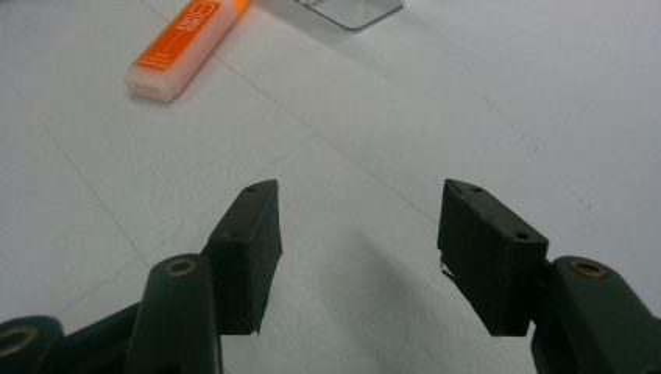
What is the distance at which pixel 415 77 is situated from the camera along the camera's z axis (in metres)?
0.196

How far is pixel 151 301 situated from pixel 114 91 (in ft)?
0.540

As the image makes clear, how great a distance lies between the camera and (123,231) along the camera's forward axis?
0.438ft

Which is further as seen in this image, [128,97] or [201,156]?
[128,97]

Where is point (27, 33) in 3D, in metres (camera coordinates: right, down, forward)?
(-0.184, -0.093, 0.205)

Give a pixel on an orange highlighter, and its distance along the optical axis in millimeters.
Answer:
[187, 41], 179 millimeters

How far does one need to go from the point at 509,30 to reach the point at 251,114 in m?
0.186

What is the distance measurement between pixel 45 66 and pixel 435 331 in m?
0.240

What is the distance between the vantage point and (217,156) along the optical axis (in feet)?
0.514

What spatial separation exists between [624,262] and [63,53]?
300 millimetres

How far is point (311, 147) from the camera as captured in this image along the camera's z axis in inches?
6.39

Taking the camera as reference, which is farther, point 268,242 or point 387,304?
point 387,304

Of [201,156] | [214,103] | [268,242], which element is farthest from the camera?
[214,103]

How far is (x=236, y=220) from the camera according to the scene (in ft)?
0.252

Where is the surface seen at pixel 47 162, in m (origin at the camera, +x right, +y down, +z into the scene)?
(-0.127, -0.011, 0.151)

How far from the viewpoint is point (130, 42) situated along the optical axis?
0.204m

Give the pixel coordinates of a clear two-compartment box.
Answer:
[351,11]

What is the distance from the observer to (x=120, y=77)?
0.186 metres

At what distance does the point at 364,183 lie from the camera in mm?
151
